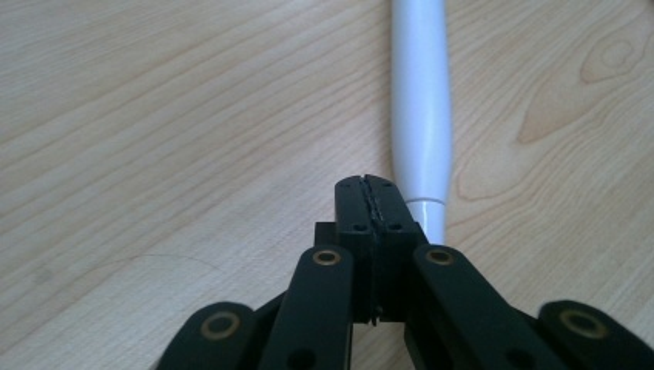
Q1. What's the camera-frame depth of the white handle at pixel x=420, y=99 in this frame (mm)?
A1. 139 mm

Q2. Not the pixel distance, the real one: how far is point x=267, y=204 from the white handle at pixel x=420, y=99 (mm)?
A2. 76 mm

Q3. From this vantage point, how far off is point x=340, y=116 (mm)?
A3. 152 mm

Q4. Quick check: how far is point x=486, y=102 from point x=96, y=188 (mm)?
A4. 175 mm

